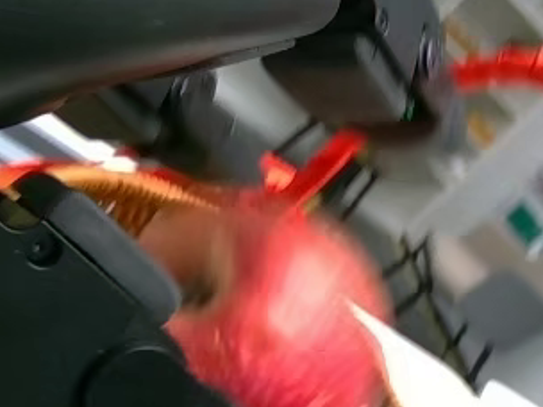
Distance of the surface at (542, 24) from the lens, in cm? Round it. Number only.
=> 385
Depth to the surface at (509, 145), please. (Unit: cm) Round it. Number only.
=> 391
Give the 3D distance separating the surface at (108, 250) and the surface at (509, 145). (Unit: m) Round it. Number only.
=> 4.07
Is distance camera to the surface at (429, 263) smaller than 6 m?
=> yep
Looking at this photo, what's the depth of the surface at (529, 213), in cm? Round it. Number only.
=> 354
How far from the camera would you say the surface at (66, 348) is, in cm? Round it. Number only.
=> 9
